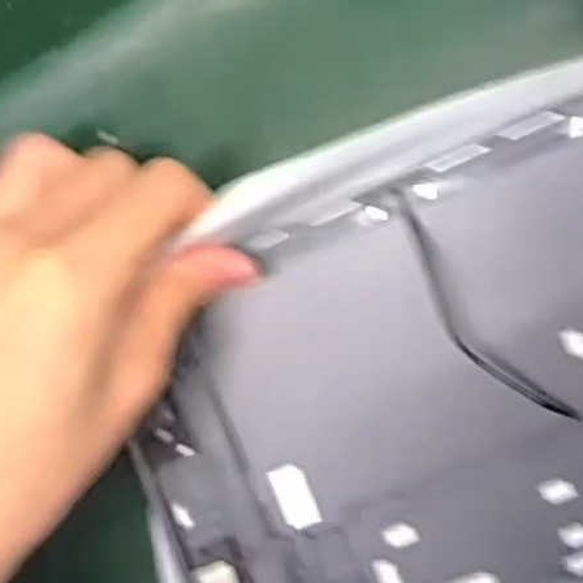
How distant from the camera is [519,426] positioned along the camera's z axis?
12.24 inches

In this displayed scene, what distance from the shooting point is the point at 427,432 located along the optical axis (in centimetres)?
32.0

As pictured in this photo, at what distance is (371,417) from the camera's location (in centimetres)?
32.5

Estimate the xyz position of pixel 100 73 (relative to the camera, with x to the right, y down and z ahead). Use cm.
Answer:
(-7.2, -8.3, 33.3)

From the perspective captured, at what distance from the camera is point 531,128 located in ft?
0.955

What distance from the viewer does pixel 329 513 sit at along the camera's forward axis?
33.3cm

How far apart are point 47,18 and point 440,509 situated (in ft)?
0.771

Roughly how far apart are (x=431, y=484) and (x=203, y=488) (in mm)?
85

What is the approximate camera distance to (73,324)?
0.873 feet

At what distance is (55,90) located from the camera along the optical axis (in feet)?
1.107

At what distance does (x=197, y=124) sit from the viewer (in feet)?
1.095

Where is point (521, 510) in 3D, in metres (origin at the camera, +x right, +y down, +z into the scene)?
(0.082, 0.077, 0.314)

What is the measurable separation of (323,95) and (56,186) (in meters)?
0.098

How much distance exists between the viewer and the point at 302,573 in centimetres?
33.7

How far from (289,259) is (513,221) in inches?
3.28

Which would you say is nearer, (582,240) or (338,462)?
(582,240)

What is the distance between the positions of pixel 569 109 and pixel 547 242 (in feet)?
0.159

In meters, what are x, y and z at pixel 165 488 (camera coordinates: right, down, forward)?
(-0.044, 0.071, 0.346)

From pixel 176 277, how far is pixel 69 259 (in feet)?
0.158

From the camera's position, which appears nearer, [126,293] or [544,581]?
[126,293]
